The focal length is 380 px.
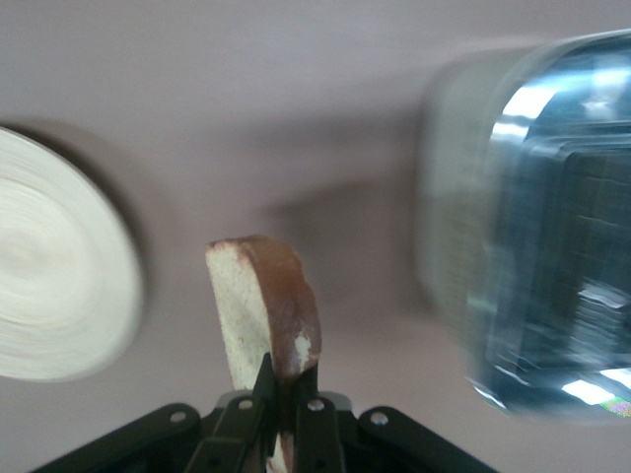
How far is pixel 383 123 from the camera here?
37.7cm

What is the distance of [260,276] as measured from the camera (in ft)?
0.503

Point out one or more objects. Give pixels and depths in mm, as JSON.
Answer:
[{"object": "plate", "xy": [55, 266], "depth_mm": 432}, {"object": "bread", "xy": [264, 304], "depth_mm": 147}, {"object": "chrome-topped toaster", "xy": [537, 256], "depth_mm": 233}]

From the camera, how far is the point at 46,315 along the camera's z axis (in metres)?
0.456

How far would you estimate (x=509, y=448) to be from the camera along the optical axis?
53.6 cm

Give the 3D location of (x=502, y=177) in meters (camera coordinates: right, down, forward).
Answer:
(0.104, -0.034, 0.214)

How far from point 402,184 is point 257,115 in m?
0.164

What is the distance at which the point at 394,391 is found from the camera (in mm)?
503

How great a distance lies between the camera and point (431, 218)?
1.279ft

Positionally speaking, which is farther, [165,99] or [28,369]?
[28,369]

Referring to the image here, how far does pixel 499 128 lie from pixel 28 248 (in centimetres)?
48.8

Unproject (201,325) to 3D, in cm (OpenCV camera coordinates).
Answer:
(-14.5, 10.9, 47.3)

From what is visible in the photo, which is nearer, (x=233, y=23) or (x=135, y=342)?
(x=233, y=23)

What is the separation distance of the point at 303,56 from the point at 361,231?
7.29 inches

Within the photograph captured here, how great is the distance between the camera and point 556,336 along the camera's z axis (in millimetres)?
259

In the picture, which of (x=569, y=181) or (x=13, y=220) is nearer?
(x=569, y=181)

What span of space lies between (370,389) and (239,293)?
38.4cm

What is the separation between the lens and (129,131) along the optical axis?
38.8 centimetres
